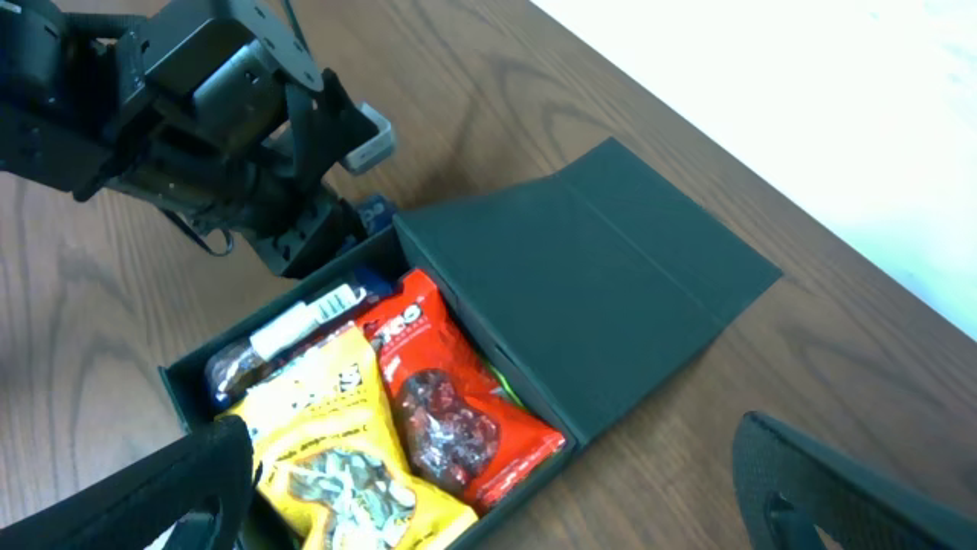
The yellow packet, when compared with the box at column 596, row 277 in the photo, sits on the left.
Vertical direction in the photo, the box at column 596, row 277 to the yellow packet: down.
